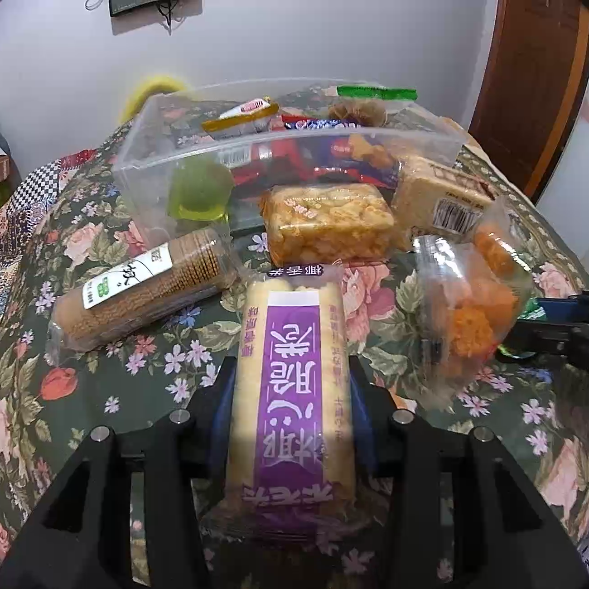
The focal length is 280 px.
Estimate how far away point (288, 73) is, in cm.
110.3
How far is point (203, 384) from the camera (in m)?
0.127
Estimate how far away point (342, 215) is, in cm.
15.0
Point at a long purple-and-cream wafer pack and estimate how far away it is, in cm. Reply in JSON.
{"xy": [293, 371], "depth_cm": 9.7}
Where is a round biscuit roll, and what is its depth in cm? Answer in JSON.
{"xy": [142, 291], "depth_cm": 12.9}
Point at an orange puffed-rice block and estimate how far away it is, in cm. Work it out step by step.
Pixel: (328, 227)
Endpoints: (265, 227), (394, 221)
Size in pixels = sqrt((394 - 265)^2 + (227 - 221)^2) = 129 px
True size ≈ 7.3 cm
Distance from the camera = focal length * true size / size in pixels = 280 * 7.3 / 129 = 15.8 cm
